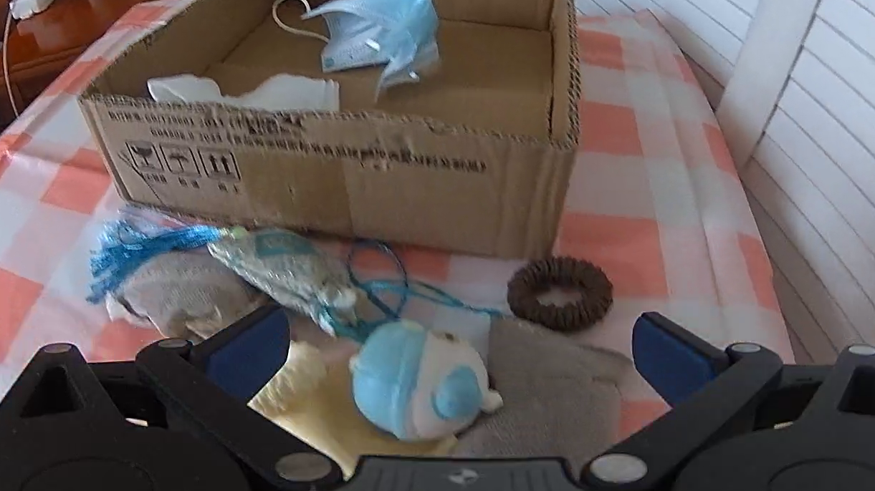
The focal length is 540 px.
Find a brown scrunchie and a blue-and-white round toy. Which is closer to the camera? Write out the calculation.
Brown scrunchie: at (542, 275), depth ≈ 24.5 cm
Blue-and-white round toy: at (418, 381), depth ≈ 17.5 cm
Depths: 17.5 < 24.5
Closer to the camera: blue-and-white round toy
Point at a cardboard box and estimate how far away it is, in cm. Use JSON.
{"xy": [458, 159], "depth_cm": 22.1}
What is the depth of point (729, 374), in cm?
7.8
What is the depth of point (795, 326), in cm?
34.3
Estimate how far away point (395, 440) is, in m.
0.189
